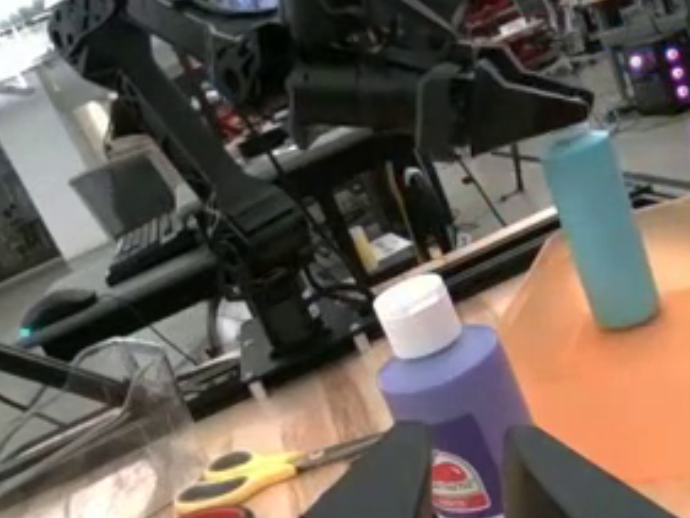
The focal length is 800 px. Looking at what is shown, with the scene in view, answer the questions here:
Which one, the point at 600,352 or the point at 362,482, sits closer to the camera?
the point at 362,482

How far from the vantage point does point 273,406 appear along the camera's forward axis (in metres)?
0.72

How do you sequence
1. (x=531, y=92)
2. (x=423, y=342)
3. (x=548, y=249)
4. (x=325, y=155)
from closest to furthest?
(x=423, y=342) → (x=531, y=92) → (x=548, y=249) → (x=325, y=155)

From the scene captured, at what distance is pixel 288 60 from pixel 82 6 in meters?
0.27

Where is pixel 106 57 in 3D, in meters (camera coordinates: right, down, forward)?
(-0.216, -0.182, 0.760)

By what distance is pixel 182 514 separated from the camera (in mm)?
573

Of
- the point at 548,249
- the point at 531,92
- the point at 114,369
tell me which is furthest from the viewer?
the point at 114,369

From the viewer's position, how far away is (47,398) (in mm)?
788

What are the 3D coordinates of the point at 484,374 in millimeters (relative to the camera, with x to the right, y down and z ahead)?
(50, 41, 280)

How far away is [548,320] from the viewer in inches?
21.89

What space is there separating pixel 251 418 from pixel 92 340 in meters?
0.62

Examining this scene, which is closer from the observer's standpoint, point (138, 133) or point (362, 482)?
point (362, 482)

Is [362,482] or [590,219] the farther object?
[590,219]

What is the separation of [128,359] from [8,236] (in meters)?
4.07

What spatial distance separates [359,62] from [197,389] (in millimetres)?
391

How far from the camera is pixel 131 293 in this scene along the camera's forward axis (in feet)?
4.22

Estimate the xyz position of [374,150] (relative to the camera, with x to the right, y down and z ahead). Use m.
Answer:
(0.053, -0.182, 1.382)

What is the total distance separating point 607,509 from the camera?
0.07m

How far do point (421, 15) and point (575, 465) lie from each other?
48.4 cm

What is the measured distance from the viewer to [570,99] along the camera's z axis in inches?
20.31

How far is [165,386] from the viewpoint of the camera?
2.145 feet

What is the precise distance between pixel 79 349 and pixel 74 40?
0.61 meters

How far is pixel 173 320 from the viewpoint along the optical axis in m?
1.31
